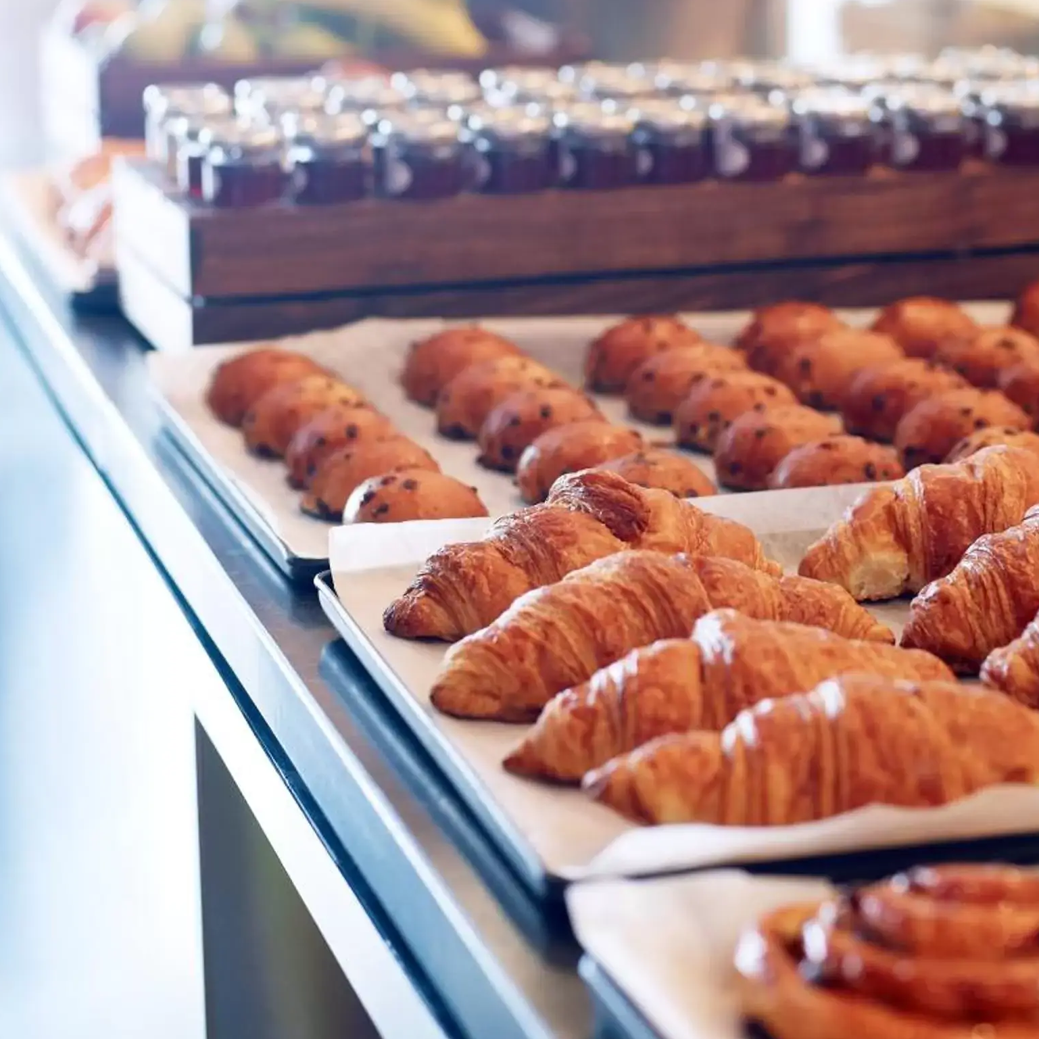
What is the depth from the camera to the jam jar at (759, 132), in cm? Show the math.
Opposite edges: (711, 137), (797, 137)
Actual size parallel to the image plane ~ 5.7 cm
Size in pixels = 797 - 711 = 86 px
Focal length ~ 2790 px
Depth = focal length * actual size / size in pixels = 2790 * 5.7 / 86 = 184.9 cm
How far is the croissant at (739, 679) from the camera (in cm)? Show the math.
Opposite edges: (510, 771), (921, 654)
Actual size parallel to the image plane ~ 14.3 cm
Size in pixels = sqrt((921 - 510)**2 + (771 - 654)**2) = 427 px
Depth = focal length * actual size / size in pixels = 2790 * 14.3 / 427 = 93.4 cm
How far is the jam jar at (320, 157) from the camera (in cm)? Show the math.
Opposite edges: (326, 111), (326, 204)
Actual size parallel to the image plane ~ 5.8 cm
Size in pixels = 204 - 111 = 93 px
Depth = focal length * actual size / size in pixels = 2790 * 5.8 / 93 = 174.0 cm
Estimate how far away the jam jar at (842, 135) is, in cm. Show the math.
Opposite edges: (797, 131), (879, 131)
Actual size parallel to the image plane ~ 5.4 cm
Size in pixels = 879 - 797 = 82 px
Depth = focal length * actual size / size in pixels = 2790 * 5.4 / 82 = 183.7 cm
